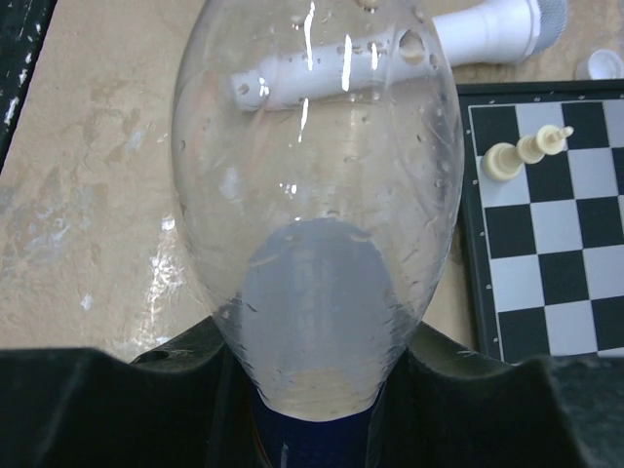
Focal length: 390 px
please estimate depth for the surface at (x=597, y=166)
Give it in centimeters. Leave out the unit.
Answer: 27.3
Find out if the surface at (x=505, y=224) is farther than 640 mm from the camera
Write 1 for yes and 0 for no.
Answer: 0
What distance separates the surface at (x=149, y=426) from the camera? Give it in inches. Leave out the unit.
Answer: 1.9
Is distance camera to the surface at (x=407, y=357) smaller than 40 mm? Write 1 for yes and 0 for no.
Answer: 0
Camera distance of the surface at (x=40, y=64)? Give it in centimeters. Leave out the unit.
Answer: 24.6
